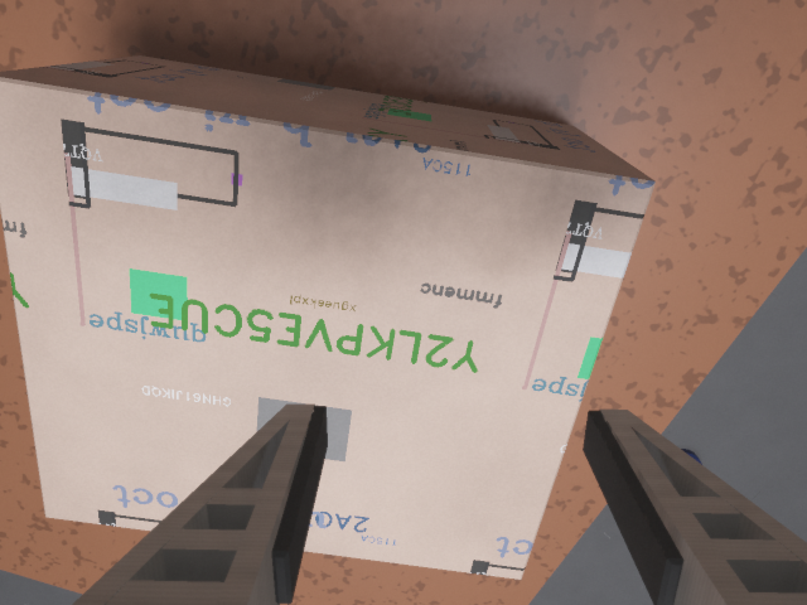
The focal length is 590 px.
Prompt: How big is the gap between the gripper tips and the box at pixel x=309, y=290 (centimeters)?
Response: 6.9

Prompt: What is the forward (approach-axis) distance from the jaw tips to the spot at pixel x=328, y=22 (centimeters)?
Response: 14.0

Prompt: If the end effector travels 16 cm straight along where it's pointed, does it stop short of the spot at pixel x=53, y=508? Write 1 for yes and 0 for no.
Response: 0

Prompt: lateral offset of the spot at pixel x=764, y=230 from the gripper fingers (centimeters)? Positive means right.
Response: 13.0

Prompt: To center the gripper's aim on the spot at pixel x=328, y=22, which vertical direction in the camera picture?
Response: up

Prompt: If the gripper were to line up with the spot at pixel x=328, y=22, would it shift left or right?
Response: left

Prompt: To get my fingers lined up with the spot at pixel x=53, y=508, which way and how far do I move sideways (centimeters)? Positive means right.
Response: -12.1

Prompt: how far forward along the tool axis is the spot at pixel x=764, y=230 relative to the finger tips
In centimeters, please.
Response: 14.3

